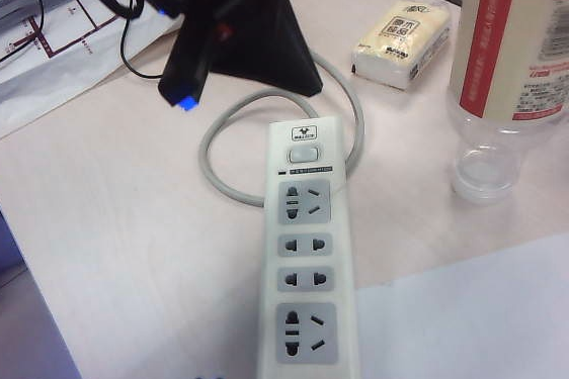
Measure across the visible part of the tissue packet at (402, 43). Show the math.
Physical size ~ 5.5 cm
Endpoints: (380, 23), (427, 65)
Size in the image = sqrt((427 - 380)**2 + (65 - 23)**2) = 63 px
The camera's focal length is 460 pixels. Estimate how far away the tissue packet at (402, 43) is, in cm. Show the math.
Distance = focal length * physical size / size in the image = 460 * 5.5 / 63 = 40.2 cm
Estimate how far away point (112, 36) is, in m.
0.49
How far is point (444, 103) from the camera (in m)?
0.38
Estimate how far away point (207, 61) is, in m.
0.21
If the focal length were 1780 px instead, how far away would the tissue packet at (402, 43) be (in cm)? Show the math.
Distance = focal length * physical size / size in the image = 1780 * 5.5 / 63 = 155.4 cm
